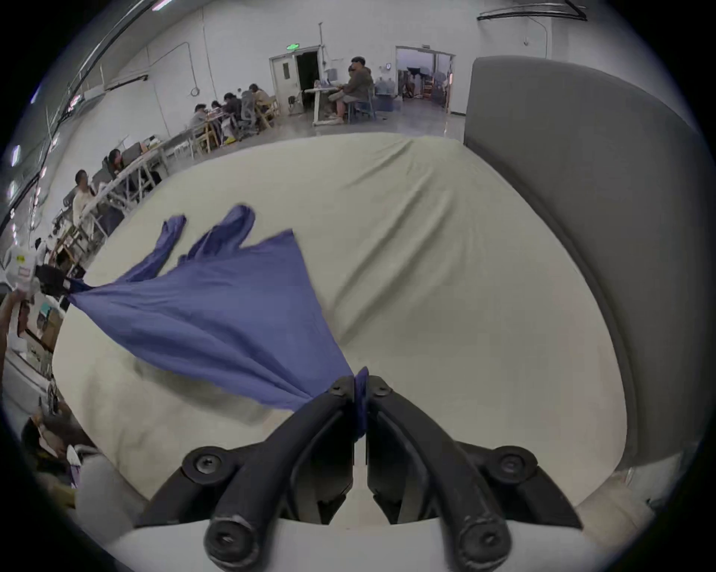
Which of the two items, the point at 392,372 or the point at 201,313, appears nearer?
the point at 201,313

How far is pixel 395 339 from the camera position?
0.907 feet

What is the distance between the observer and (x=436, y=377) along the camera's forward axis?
242mm

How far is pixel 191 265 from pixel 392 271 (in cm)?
39.8

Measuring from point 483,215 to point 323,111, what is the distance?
4304 mm

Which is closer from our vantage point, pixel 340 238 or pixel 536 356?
pixel 536 356

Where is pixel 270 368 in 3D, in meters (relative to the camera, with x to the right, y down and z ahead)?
(-0.081, 0.076, 0.177)

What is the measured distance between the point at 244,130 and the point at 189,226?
14.889 ft

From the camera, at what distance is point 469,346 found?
0.858 feet

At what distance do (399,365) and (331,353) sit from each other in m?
0.09

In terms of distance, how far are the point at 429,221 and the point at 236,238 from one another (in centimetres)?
41.8

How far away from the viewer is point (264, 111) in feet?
11.14

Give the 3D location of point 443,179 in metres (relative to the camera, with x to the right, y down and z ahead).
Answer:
(0.257, -0.321, 0.551)

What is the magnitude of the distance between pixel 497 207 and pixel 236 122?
4914 mm

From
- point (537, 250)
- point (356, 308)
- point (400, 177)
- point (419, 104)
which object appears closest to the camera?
point (356, 308)

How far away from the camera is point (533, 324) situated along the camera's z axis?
0.27 meters

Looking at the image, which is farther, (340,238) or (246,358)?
(340,238)

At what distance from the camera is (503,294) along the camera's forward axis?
0.31 m

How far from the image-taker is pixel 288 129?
3.33 metres

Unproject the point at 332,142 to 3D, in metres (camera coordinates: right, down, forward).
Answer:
(-0.117, -0.659, 0.825)

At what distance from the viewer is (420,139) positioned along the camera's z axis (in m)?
0.84

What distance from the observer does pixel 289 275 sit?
340 mm

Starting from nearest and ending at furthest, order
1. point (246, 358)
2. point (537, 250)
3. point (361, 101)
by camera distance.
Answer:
1. point (246, 358)
2. point (537, 250)
3. point (361, 101)
